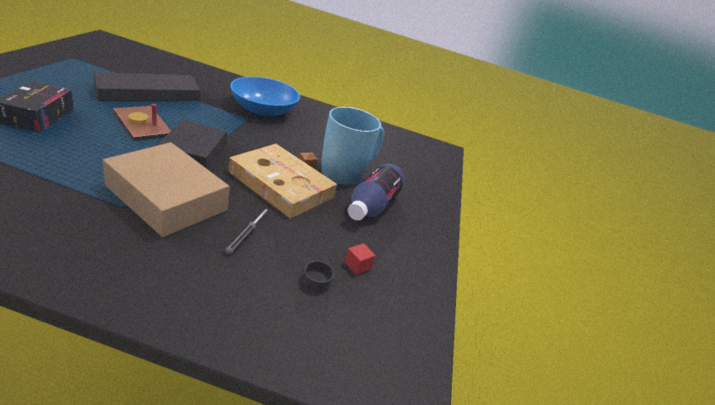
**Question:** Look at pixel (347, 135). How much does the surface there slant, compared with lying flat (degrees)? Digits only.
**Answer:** 90

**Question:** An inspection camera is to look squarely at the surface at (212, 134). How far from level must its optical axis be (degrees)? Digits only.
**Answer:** 90

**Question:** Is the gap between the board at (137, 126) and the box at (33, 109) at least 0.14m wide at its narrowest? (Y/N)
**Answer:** N.

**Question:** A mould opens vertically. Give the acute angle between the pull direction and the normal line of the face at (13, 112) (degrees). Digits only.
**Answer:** 90

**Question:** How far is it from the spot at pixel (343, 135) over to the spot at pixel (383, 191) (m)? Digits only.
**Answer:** 0.12

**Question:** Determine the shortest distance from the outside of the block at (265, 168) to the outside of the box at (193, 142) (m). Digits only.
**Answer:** 0.03

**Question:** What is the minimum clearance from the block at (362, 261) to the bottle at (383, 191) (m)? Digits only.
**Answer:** 0.07

